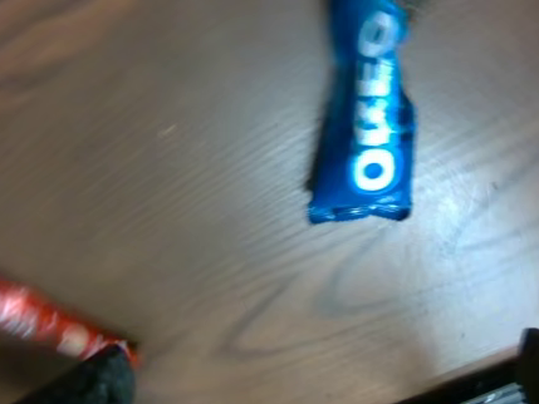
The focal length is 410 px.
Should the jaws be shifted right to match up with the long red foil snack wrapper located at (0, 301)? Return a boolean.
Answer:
false
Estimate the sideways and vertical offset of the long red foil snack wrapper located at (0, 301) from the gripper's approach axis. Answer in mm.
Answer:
211 mm to the left; 88 mm down
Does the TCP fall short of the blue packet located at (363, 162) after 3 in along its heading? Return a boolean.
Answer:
true
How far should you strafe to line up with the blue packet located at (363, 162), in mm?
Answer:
23 mm to the right
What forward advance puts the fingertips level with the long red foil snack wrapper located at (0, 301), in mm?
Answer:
151 mm
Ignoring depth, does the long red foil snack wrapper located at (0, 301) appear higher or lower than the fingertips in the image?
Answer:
higher
